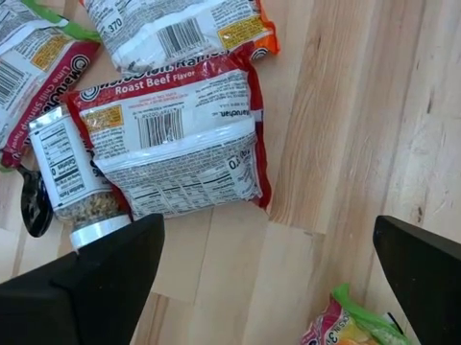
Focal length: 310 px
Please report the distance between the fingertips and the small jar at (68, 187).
179 mm, roughly.
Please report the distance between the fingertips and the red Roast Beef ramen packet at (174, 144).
105 mm, roughly.
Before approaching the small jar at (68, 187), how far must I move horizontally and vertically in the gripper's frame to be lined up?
The in-plane displacement from the gripper axis to the small jar at (68, 187) amounts to 136 mm left and 33 mm down.
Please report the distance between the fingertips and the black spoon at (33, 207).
236 mm, roughly.
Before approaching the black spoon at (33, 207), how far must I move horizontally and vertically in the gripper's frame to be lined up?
Move the gripper 184 mm left and 61 mm down.
